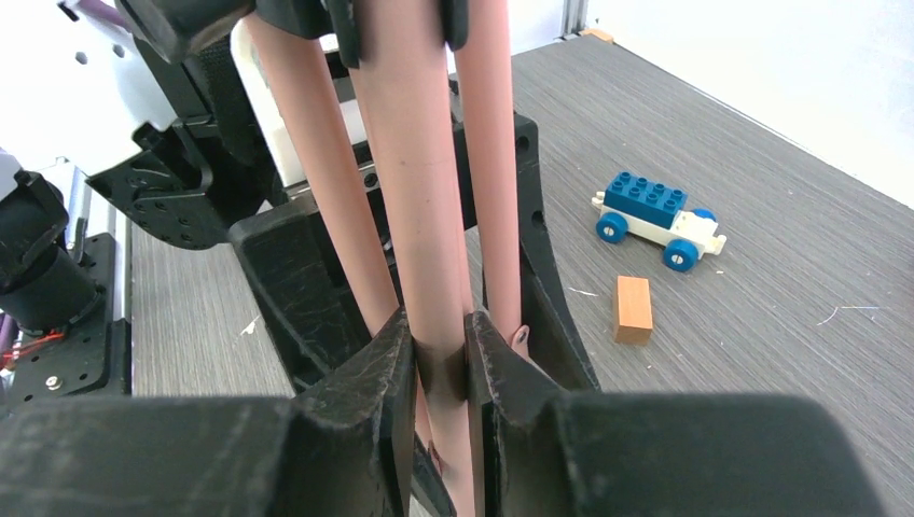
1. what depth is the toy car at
around 41.0 centimetres
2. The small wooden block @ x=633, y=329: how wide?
around 2.7 centimetres
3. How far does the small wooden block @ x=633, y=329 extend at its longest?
around 5.4 centimetres
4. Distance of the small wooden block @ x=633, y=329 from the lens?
around 35.3 centimetres
